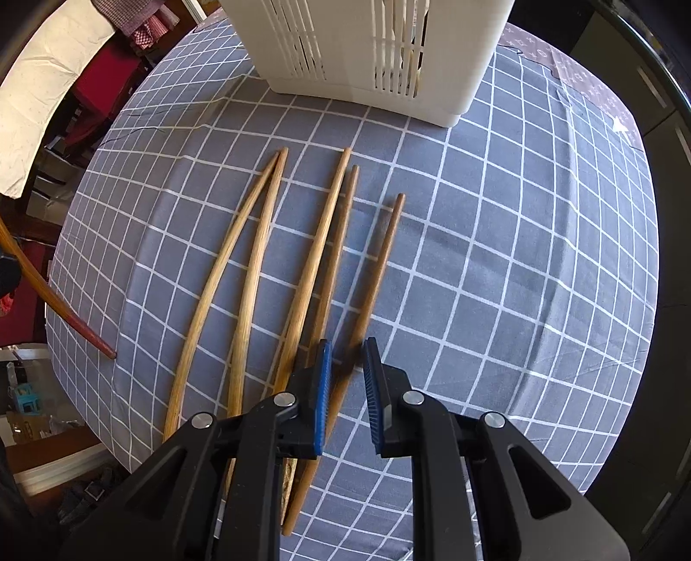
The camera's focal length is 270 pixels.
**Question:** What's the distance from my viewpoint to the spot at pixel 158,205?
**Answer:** 15.1 cm

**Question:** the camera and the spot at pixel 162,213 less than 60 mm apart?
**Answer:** no

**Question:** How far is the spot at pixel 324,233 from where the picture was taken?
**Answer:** 13.3 cm

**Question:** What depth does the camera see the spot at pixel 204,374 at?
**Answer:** 13.7 cm

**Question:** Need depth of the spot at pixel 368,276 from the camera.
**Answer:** 13.1 cm

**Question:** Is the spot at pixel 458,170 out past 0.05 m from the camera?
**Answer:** yes

